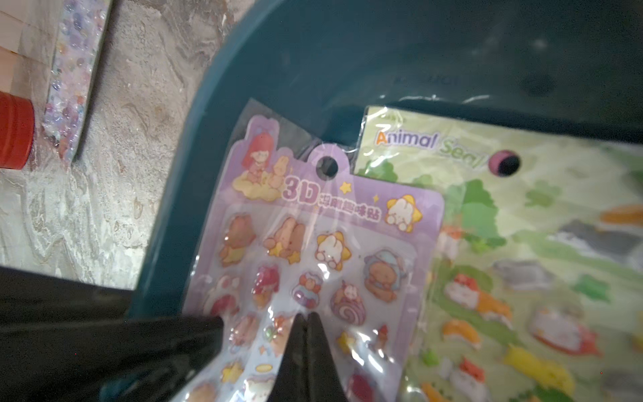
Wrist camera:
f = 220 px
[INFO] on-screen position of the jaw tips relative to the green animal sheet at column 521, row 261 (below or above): below
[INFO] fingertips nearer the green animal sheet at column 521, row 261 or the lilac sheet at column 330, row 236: the lilac sheet
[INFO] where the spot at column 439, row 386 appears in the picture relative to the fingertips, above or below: below
